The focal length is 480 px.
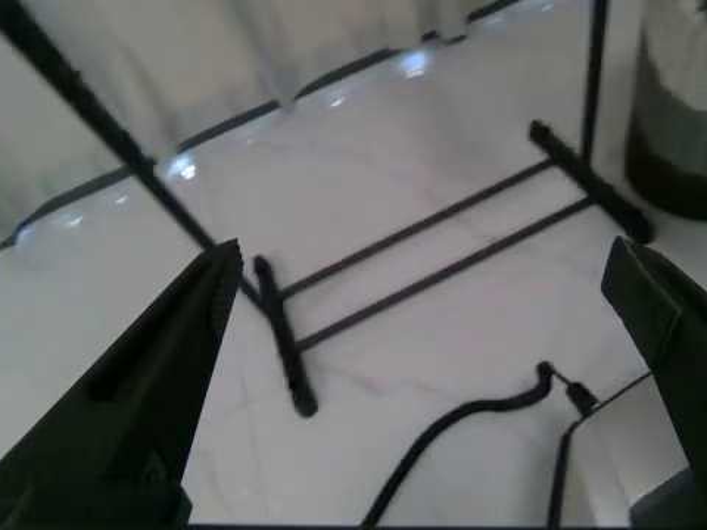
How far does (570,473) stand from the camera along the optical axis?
1.572 feet

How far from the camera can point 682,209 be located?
0.847 meters

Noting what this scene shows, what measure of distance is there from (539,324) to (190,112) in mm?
1160

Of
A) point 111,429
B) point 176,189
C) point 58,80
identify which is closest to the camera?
point 111,429

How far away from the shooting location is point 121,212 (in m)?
1.412

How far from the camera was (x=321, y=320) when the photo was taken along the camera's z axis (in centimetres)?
98.7

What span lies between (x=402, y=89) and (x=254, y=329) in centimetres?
81.6

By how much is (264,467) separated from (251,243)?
539 millimetres

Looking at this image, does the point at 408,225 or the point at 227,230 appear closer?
the point at 408,225

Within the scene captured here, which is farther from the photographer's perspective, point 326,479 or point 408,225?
point 408,225

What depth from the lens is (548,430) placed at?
73.5cm

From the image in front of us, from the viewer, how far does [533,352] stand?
815 mm

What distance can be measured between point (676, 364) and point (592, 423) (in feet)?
1.275

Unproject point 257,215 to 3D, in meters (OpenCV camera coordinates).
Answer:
(-0.242, -0.126, 1.237)

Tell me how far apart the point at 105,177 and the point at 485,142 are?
1.117 m

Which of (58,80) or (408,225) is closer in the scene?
(58,80)

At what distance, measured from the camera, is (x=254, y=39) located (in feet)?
4.330

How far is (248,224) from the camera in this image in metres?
1.230

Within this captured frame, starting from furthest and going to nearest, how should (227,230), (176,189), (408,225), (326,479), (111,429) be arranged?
1. (176,189)
2. (227,230)
3. (408,225)
4. (326,479)
5. (111,429)

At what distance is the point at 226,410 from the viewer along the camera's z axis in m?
0.932

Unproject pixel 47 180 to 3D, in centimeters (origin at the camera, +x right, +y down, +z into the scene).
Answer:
(-89.6, -24.9, 145.9)

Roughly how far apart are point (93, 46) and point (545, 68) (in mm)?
1173

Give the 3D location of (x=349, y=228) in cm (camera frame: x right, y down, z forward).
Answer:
(-0.6, -8.4, 111.5)
